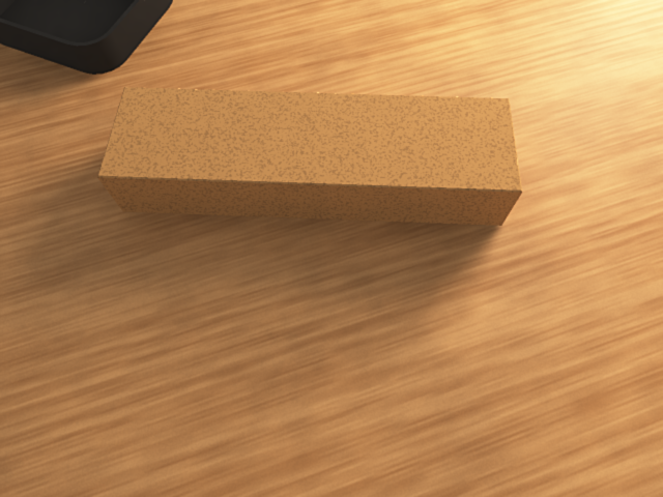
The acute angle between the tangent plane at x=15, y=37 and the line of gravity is 0 degrees.
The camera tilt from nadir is 26 degrees.
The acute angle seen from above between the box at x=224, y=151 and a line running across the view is 3 degrees.
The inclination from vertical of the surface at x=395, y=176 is 90 degrees.
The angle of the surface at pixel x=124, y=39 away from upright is 0 degrees.
